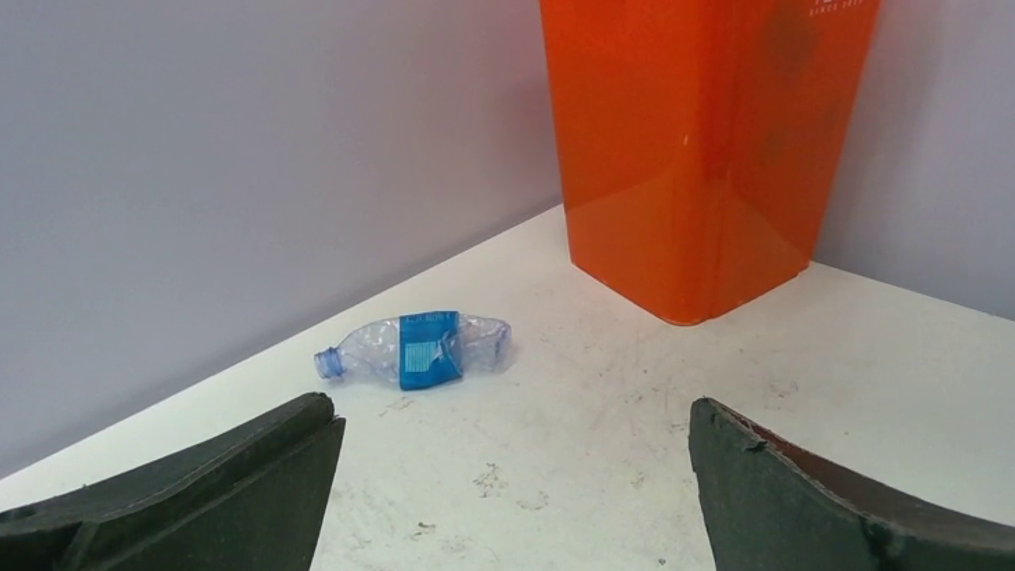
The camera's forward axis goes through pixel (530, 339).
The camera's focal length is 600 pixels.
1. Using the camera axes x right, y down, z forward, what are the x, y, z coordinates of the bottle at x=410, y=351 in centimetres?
-12.7, 1.3, 63.2
